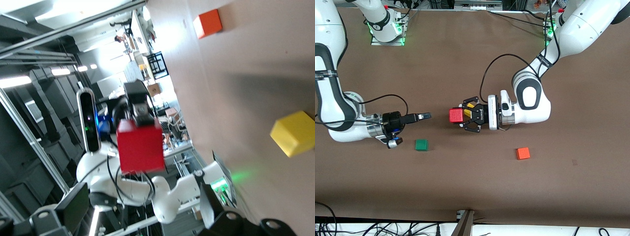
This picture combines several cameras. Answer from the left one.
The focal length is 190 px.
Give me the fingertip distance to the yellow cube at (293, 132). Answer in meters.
0.258 meters.
